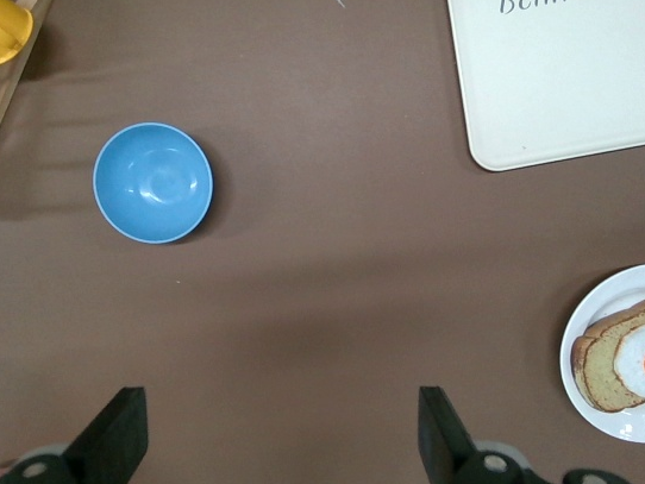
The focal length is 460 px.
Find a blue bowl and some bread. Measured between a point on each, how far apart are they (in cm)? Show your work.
Blue bowl: pixel (151, 176), depth ≈ 55.1 cm
Bread: pixel (601, 387), depth ≈ 52.1 cm
Offset across the image ≈ 57.6 cm
Depth offset = 55.1 − 52.1 = 3.0 cm
Straight-line distance = √(offset across the image² + depth offset²) = √(57.6² + 3.0²) = 57.7 cm
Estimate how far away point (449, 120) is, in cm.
54.5
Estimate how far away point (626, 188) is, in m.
0.545
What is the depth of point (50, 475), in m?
0.102
